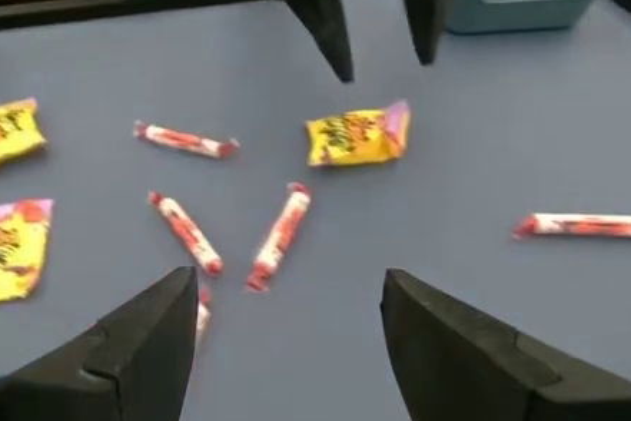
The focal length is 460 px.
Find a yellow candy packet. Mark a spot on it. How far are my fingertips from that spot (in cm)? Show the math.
Where the fingertips would meet: at (295, 284), depth ≈ 10.9 cm
Yellow candy packet: at (359, 136), depth ≈ 33.2 cm
Forward = object depth - fingertip depth = 33.2 - 10.9 = 22.3 cm
Right of the fingertips ≈ 6.8 cm
Down from the fingertips ≈ -6.7 cm
Total distance = sqrt(forward^2 + right^2 + down^2) = sqrt(22.3^2 + 6.8^2 + (-6.7)^2) = 24.3 cm
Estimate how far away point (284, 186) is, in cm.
32.6
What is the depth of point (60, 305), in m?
0.271
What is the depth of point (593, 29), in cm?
44.8
